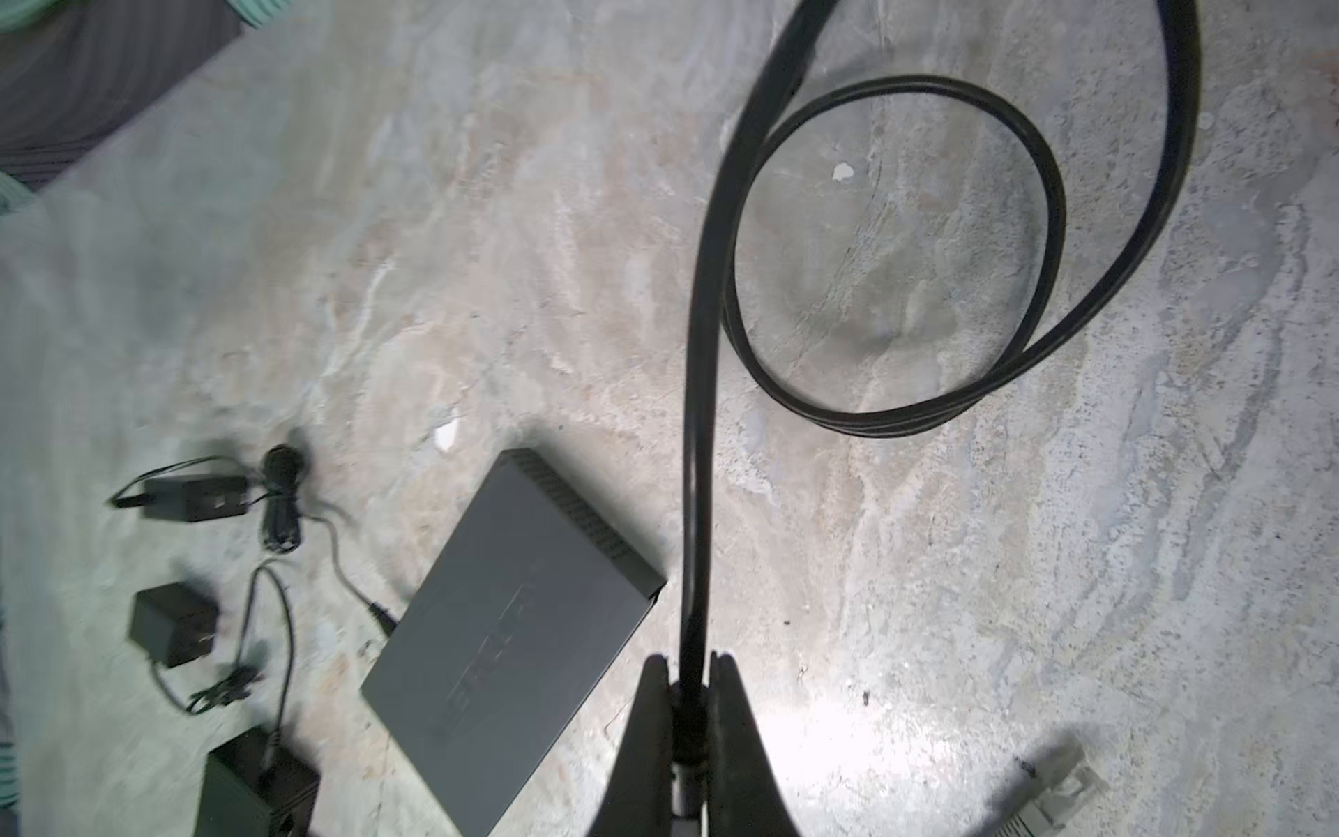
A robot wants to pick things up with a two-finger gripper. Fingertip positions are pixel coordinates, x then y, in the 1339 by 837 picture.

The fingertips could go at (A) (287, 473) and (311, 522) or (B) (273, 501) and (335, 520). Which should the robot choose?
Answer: B

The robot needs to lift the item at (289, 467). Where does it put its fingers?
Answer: [[287, 431], [319, 561]]

